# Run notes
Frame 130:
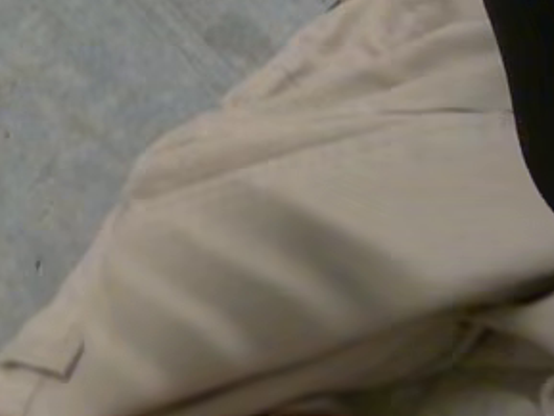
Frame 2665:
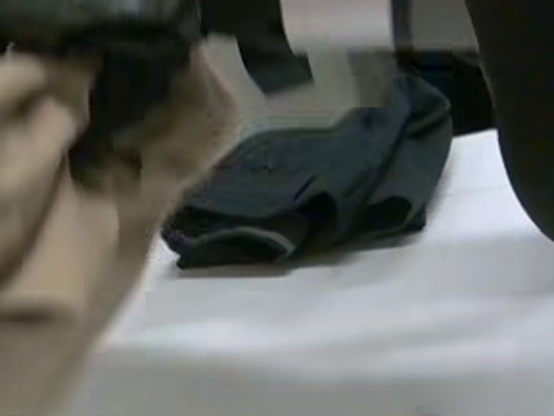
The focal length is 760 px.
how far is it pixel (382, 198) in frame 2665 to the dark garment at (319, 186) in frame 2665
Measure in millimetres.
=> 50 mm
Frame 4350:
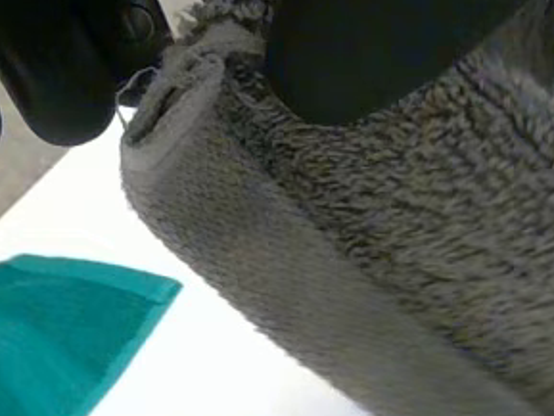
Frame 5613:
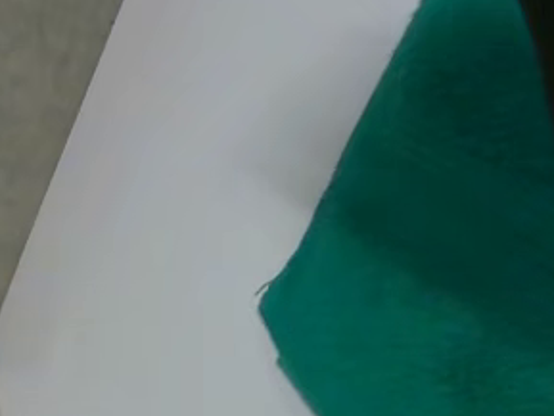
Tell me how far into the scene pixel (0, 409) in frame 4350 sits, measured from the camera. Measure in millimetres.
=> 388 mm
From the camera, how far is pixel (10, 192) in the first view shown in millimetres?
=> 523 mm
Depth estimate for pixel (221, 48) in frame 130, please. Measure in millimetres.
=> 603 mm
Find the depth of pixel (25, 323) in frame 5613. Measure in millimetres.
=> 601 mm
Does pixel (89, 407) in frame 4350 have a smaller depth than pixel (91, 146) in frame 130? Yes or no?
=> Yes
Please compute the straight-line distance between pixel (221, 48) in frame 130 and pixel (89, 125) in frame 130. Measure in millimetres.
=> 128 mm
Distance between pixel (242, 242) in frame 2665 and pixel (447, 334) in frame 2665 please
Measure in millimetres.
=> 230 mm
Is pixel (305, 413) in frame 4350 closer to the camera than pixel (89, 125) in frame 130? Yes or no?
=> Yes
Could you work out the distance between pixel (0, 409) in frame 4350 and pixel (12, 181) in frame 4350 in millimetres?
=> 323 mm
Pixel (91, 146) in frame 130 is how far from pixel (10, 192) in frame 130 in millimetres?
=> 69 mm
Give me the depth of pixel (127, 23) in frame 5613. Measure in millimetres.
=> 606 mm
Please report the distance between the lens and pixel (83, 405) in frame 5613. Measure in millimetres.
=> 448 mm
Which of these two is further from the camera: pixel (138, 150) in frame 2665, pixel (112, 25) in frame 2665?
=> Pixel (138, 150) in frame 2665
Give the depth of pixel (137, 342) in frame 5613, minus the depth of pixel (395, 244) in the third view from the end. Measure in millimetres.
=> -228 mm
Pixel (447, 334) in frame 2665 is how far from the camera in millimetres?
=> 508 mm
